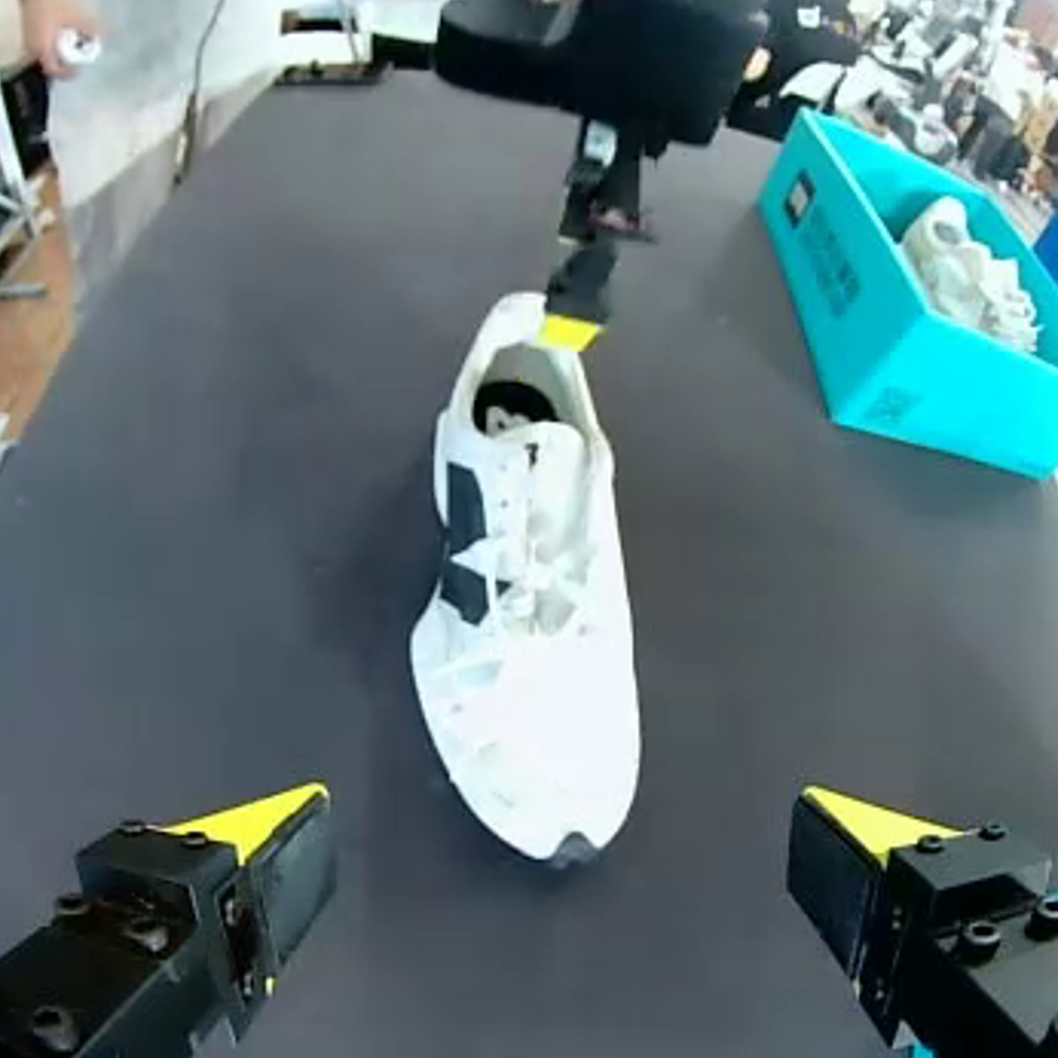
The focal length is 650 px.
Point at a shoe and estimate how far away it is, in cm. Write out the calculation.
Pixel: (542, 579)
Endpoints: (442, 561), (622, 551)
Size in pixels = √((622 - 442)² + (561 - 551)²) = 180 px
True size ≈ 8.6 cm
Depth = focal length · true size / size in pixels = 650 · 8.6 / 180 = 31.1 cm
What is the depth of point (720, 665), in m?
0.383
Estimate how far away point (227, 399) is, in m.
0.396
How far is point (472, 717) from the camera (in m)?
0.284
